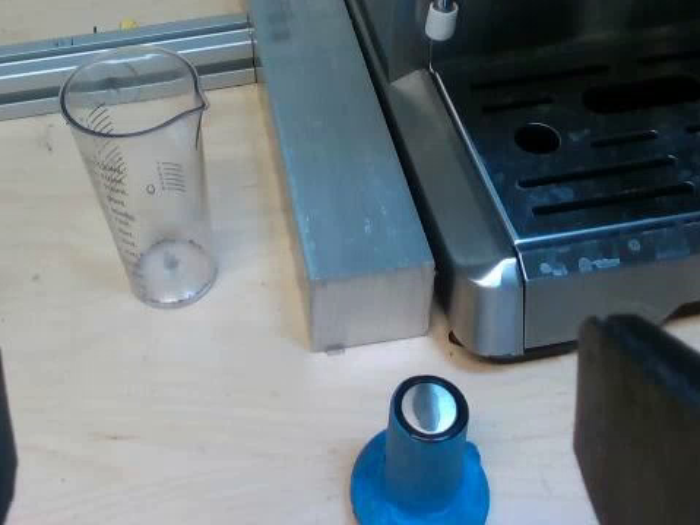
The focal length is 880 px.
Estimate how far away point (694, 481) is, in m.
0.090
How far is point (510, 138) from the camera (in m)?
0.381
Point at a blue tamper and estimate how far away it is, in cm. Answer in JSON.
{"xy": [418, 474], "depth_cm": 29.1}
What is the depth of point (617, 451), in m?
0.107
